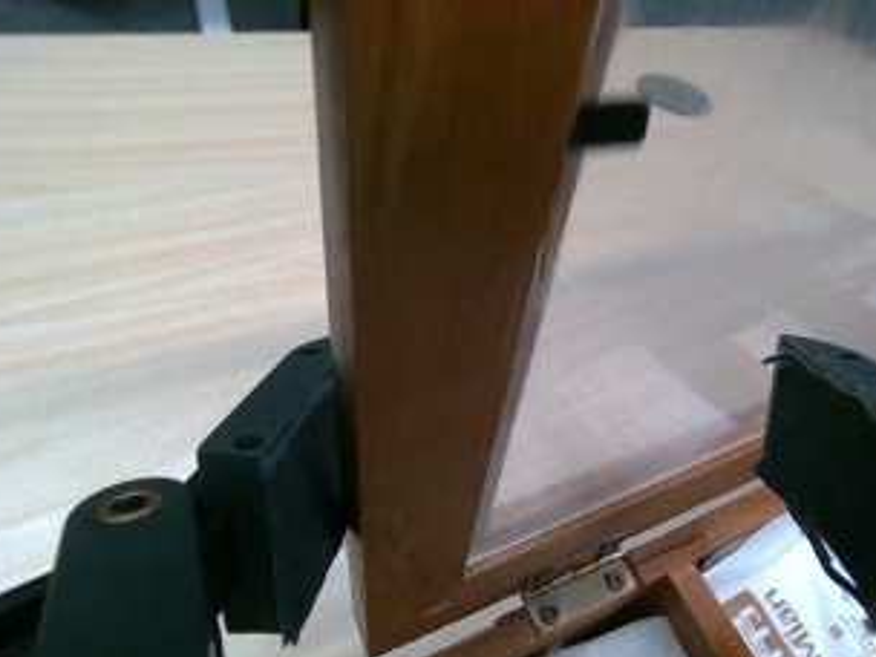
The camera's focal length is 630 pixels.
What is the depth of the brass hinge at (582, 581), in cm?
13.7
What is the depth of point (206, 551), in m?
0.061
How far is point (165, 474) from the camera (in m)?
0.172
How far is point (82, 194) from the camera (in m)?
0.230
